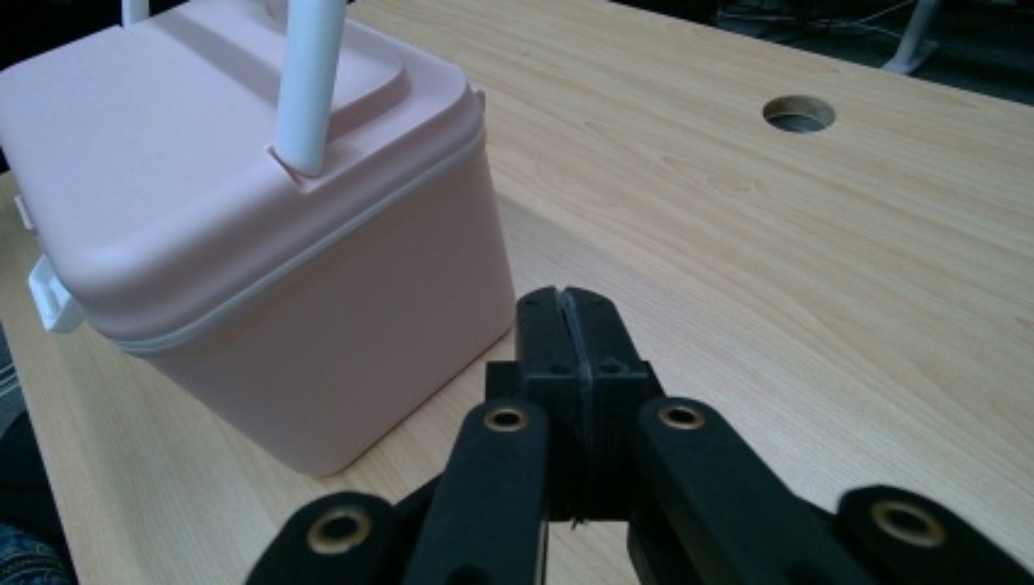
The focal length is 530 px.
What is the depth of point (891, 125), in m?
0.369
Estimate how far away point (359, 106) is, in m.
0.186
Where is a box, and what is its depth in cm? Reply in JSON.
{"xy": [245, 230], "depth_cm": 16.5}
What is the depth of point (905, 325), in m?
0.270
